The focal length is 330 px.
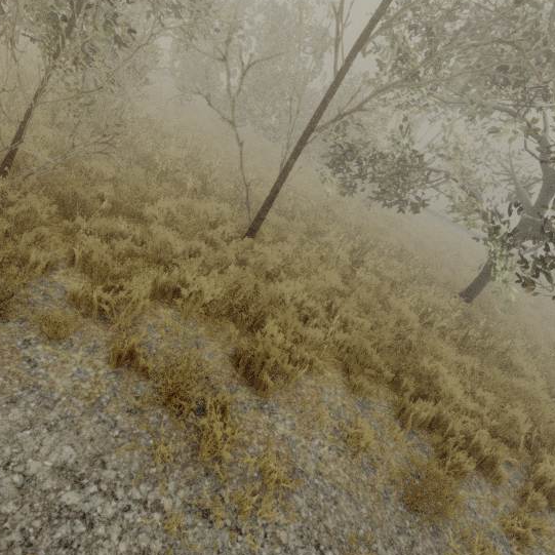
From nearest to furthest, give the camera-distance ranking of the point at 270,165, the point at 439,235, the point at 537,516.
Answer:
the point at 537,516, the point at 270,165, the point at 439,235

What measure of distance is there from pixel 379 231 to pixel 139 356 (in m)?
11.2

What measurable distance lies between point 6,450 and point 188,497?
137 cm

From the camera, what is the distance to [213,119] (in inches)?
628

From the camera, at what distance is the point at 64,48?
15.3 ft

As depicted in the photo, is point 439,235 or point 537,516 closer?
point 537,516

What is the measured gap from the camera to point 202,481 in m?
2.81

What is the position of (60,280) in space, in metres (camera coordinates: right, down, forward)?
(-2.62, 0.03, 3.83)

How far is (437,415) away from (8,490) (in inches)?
199

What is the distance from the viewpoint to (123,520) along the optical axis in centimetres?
234

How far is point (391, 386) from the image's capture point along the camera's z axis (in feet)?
18.5

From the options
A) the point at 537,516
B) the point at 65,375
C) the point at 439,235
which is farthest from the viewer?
the point at 439,235

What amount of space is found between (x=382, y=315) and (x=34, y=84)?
993 cm

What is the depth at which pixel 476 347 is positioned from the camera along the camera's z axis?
308 inches

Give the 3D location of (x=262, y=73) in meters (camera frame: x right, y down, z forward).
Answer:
(-0.75, -9.66, 15.11)

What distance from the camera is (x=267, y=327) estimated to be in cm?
438

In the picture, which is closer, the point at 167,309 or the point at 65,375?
the point at 65,375

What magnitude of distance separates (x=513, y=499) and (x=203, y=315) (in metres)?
4.78

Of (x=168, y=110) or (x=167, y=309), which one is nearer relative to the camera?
(x=167, y=309)

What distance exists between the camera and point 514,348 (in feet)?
26.9

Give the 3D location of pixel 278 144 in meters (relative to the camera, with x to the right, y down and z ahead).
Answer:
(0.03, -8.62, 20.84)

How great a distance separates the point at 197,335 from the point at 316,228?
6153 millimetres

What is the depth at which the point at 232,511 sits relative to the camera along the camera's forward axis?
2747 mm
